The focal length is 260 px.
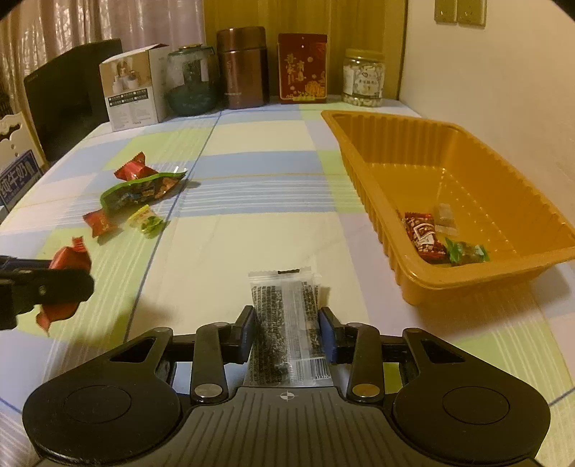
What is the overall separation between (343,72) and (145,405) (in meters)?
0.68

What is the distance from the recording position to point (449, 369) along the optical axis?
0.191 feet

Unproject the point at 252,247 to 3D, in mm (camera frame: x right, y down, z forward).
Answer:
(-28, -1, 226)

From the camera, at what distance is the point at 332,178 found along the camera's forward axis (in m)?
0.30

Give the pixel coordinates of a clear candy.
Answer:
(445, 217)

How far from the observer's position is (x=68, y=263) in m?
0.12

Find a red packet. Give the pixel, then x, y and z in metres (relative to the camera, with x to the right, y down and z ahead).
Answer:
[424, 234], at (0.118, -0.013, 0.208)

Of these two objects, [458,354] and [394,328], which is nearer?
[458,354]

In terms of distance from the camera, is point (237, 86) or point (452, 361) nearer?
point (452, 361)

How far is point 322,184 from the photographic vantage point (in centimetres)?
29.5

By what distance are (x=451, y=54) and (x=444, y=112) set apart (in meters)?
0.13

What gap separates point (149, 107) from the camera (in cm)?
48.0

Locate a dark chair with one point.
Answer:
(72, 93)

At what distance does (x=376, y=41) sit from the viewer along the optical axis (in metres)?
0.51

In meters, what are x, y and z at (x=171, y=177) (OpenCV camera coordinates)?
(-0.132, -0.083, 0.285)

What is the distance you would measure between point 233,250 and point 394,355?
0.17 m

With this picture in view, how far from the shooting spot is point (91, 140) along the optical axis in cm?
48.4

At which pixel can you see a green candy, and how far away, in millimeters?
(467, 252), 189 millimeters

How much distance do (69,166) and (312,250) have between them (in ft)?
1.69

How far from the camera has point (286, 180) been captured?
0.30 meters

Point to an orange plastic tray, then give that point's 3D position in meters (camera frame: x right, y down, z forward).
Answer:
(467,283), at (0.091, 0.017, 0.111)

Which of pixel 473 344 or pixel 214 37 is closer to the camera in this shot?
pixel 473 344
